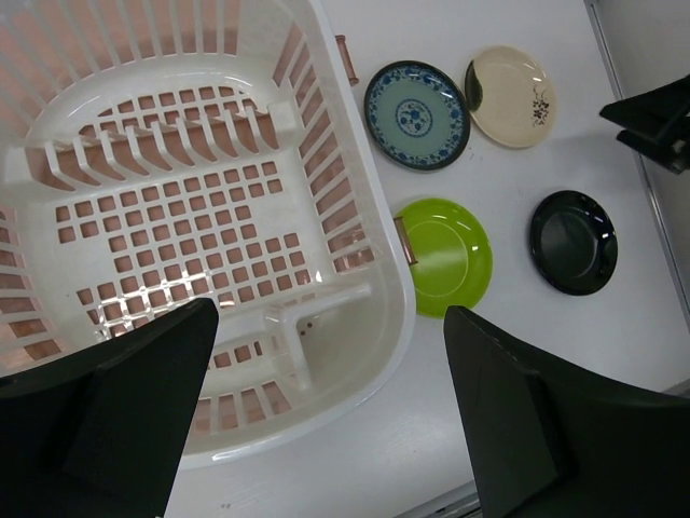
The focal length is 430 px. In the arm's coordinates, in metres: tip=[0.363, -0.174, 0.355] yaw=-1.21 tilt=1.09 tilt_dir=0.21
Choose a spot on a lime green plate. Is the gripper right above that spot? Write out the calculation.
Lime green plate: pixel (449, 242)
Spot straight below the gripper: (254, 331)
Gap right in the picture ~ 0.240 m
Gap up in the picture ~ 0.118 m
Picture right, in the arm's axes = (cos(yaw), sin(yaw)) = (cos(-1.21), sin(-1.21)) = (0.353, -0.936)
Picture up, in the arm's axes = (-sin(yaw), cos(yaw)) = (0.936, 0.353)
Move = gap right * picture right + gap up * picture up = 0.240 * (0.353, -0.936) + 0.118 * (0.936, 0.353) = (0.195, -0.183) m
Goal = tip + move = (0.363, -0.174) + (0.195, -0.183) = (0.558, -0.357) m
Distance to move = sqrt(0.195**2 + (-0.183)**2) = 0.267 m
Lined up (within 0.02 m)? 0.267 >= 0.02, so no
